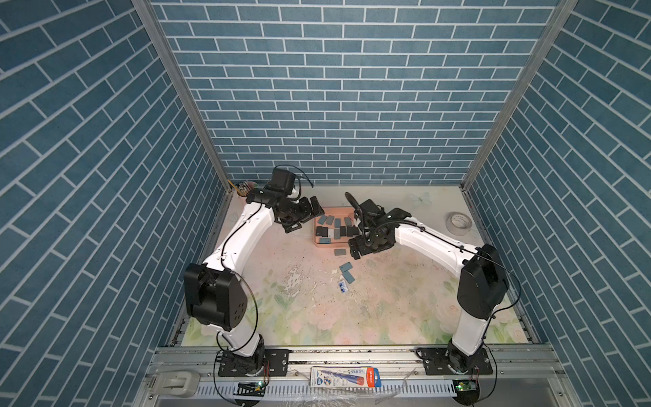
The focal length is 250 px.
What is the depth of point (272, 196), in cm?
59.4
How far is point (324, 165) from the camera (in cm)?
118.2
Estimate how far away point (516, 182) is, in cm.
92.6
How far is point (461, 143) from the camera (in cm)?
109.3
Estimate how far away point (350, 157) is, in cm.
115.1
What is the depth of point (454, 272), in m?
0.521
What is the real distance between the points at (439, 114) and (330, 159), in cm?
48.7
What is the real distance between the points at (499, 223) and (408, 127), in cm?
54.6
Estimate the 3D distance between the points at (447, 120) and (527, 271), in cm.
63.3
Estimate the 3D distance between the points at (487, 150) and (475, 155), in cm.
5.6
